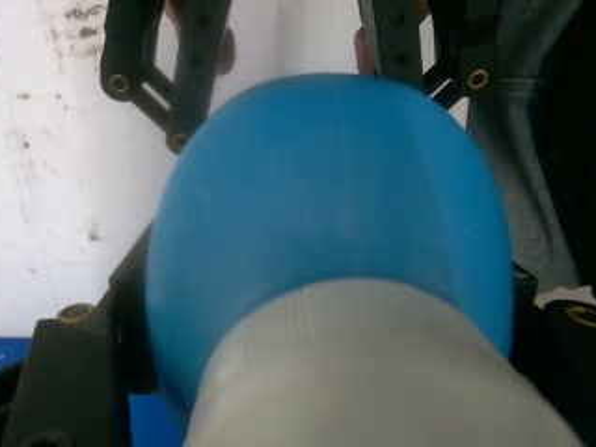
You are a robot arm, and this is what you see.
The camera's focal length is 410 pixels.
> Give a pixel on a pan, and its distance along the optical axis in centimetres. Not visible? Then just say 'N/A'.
N/A
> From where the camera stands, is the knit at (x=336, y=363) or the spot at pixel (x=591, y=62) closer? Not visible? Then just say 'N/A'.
N/A
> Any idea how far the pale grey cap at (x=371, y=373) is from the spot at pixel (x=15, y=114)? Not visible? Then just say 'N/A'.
About 29 centimetres
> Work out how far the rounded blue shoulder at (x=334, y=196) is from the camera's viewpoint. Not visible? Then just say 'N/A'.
About 8 centimetres
